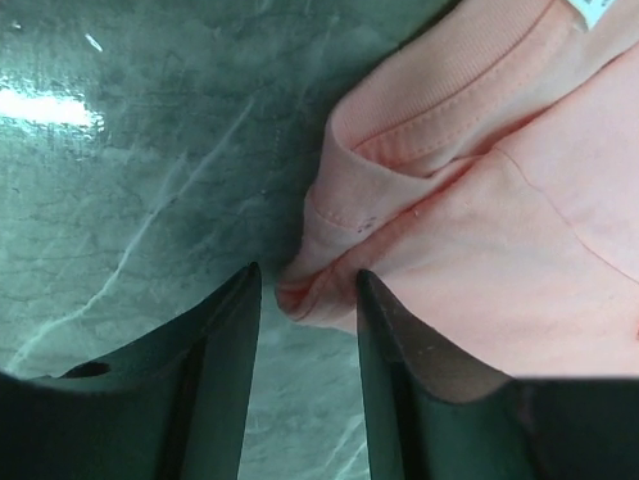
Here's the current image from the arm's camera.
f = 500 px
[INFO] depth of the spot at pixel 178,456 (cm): 7.3
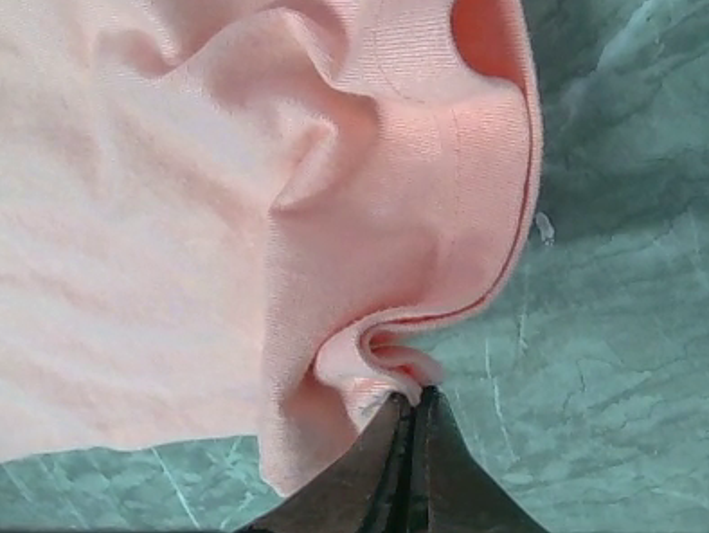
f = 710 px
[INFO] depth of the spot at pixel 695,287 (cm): 15.2
